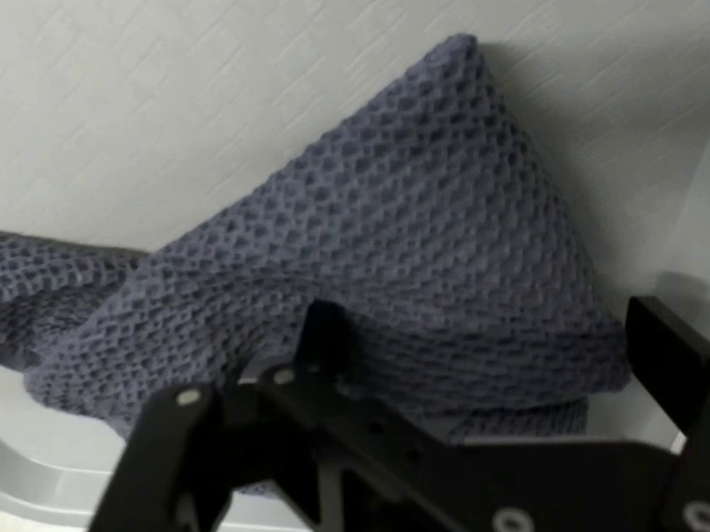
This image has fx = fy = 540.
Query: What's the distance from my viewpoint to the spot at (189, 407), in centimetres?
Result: 10.4 cm.
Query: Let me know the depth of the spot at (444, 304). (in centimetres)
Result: 13.8 cm.
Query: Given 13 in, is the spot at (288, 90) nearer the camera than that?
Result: Yep.
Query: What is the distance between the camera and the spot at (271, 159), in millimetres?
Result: 174 mm.
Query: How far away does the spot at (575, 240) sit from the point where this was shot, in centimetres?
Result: 14.2 cm.
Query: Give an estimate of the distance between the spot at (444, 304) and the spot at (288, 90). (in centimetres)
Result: 8.0 cm.
